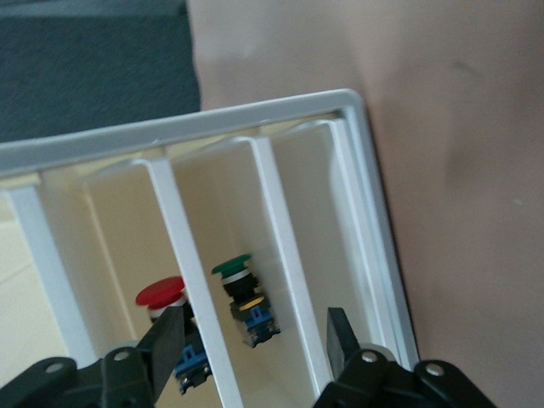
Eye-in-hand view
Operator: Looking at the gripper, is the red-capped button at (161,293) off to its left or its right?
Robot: Left.
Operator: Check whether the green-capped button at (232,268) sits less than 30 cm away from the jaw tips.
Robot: Yes.
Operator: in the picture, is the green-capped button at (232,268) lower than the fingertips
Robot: No.
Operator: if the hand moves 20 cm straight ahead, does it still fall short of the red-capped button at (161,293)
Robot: No.
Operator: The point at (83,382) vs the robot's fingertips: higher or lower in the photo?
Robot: Lower.
